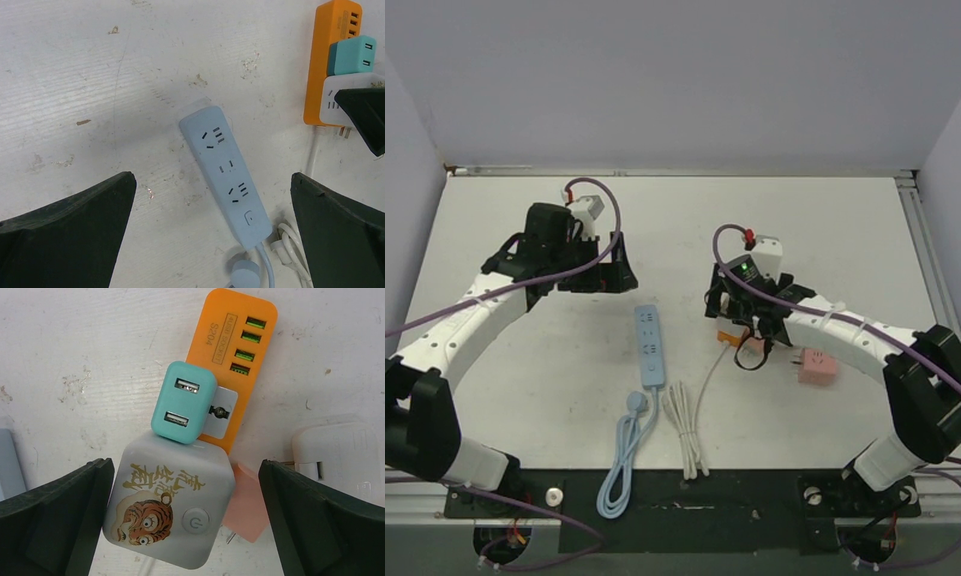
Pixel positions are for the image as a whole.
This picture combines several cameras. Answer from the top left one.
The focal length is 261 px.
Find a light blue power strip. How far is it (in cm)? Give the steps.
Location: (225, 174)
Edge pixels: (209, 187), (247, 168)
Size in pixels = √((247 - 209)² + (187 - 168)²) = 42 px
True size ≈ 4.7 cm
Depth = focal length · true size / size in pixels = 261 · 4.7 / 42 = 29.2 cm
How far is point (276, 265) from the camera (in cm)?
36.6
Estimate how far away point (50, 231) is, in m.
0.077
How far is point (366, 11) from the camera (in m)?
0.378
